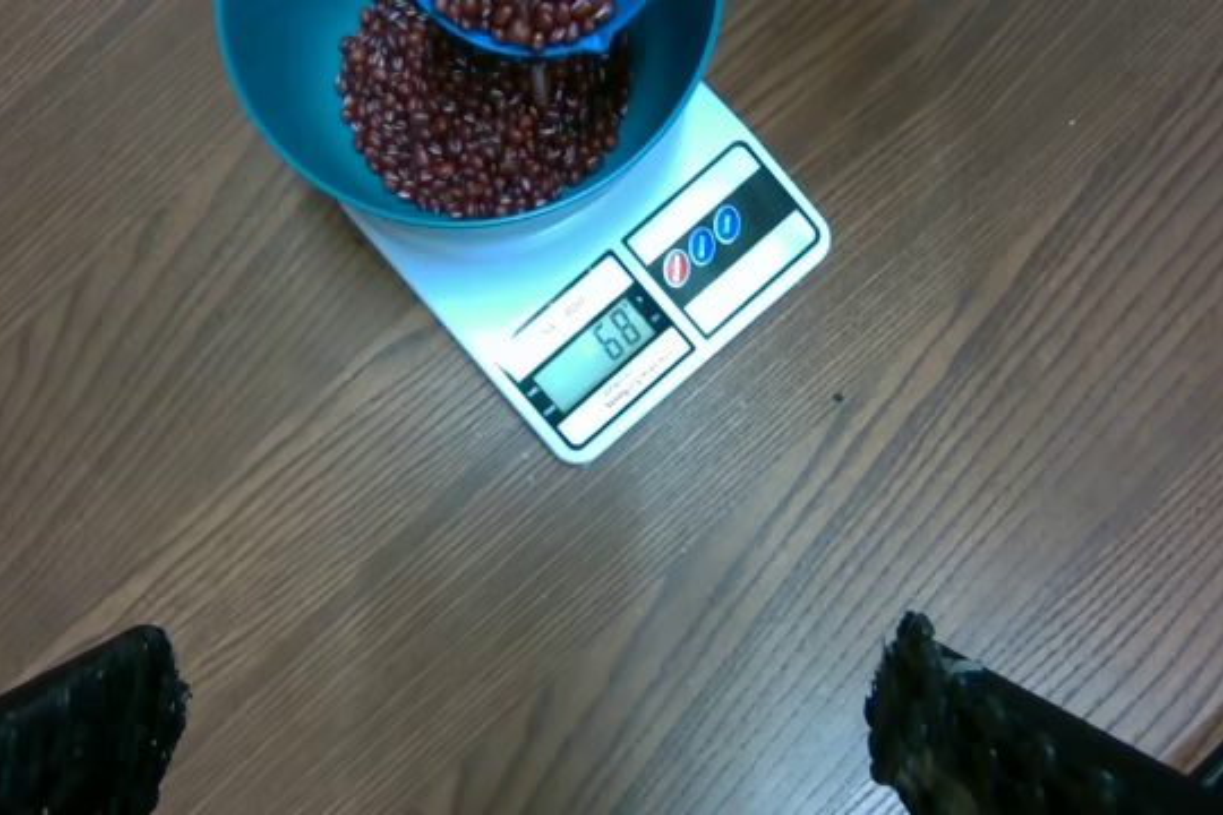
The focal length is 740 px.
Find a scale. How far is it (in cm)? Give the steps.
Position in the image: (589, 297)
Edges: (461, 343), (733, 111)
Apparent size = √((733 − 461)² + (343 − 111)²) = 358 px
Actual size ≈ 15.3 cm
Depth = focal length × actual size ÷ apparent size = 740 × 15.3 ÷ 358 = 31.6 cm
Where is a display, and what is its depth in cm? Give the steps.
Position in the image: (619, 336)
Edges: (549, 395), (641, 315)
Apparent size = √((641 − 549)² + (395 − 315)²) = 122 px
Actual size ≈ 5.2 cm
Depth = focal length × actual size ÷ apparent size = 740 × 5.2 ÷ 122 = 31.5 cm
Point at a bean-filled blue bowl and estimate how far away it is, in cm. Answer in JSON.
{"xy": [281, 35], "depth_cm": 27.1}
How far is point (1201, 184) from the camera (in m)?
0.32
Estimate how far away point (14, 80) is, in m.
0.36
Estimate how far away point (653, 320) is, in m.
0.31
